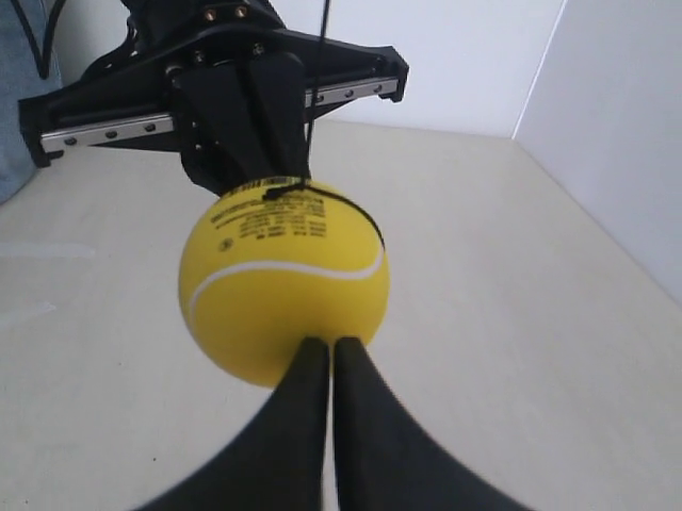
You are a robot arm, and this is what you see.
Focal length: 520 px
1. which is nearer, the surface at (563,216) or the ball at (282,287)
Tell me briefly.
The ball at (282,287).
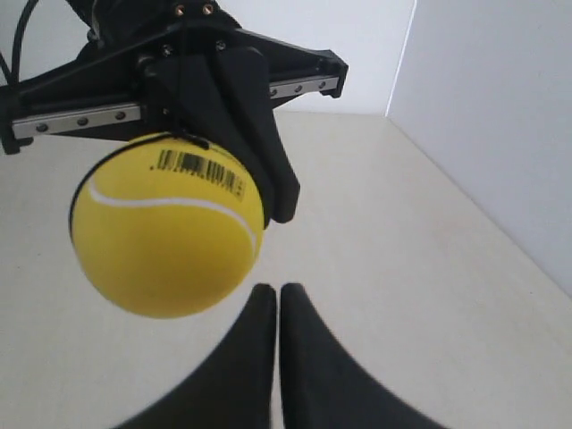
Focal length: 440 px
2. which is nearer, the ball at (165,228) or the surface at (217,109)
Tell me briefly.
The ball at (165,228).
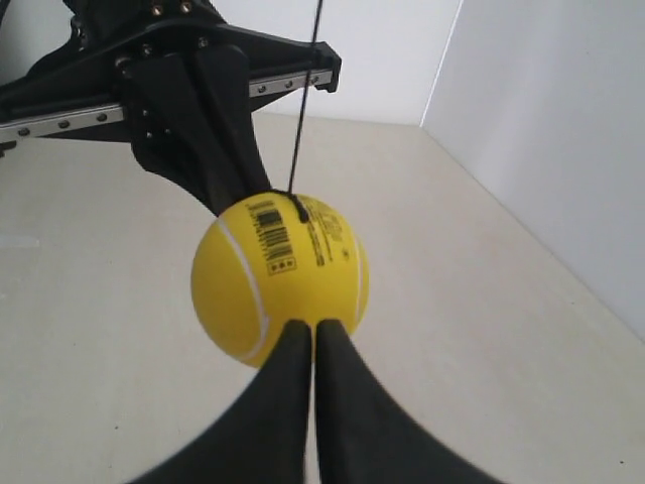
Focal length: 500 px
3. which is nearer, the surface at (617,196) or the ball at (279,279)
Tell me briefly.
The ball at (279,279).
